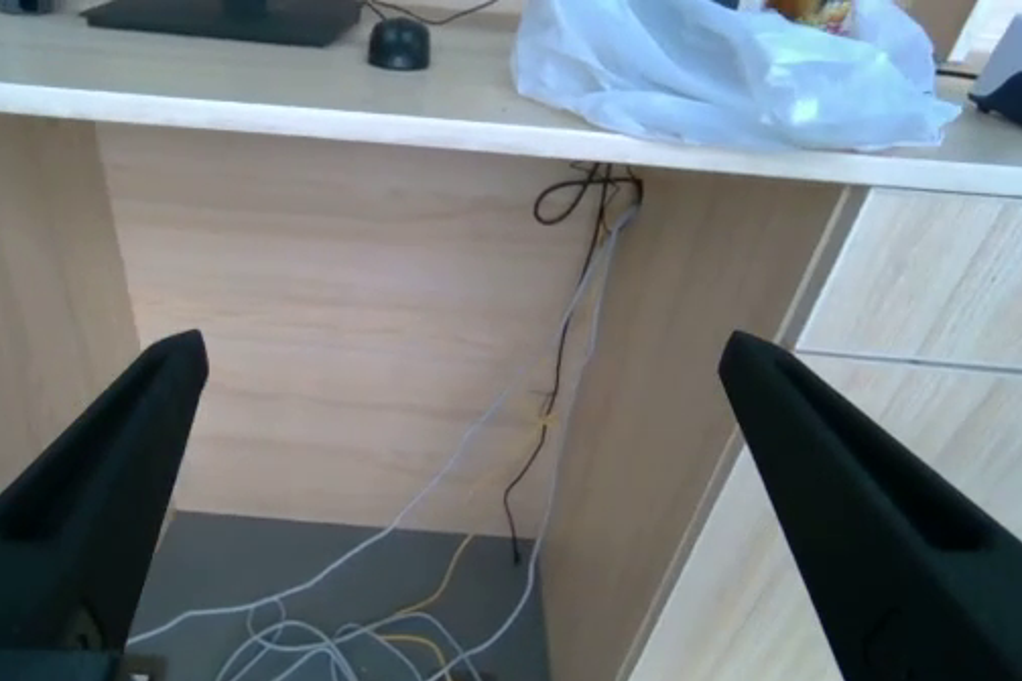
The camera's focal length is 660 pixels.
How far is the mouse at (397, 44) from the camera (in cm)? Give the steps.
True size ≈ 4.8 cm
Endpoints: (370, 44), (429, 44)
Size in the image = 429 - 370 = 59 px
Depth = focal length · true size / size in the image = 660 · 4.8 / 59 = 53.7 cm
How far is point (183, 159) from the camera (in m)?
0.907
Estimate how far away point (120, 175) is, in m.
0.923
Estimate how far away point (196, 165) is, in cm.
91.0
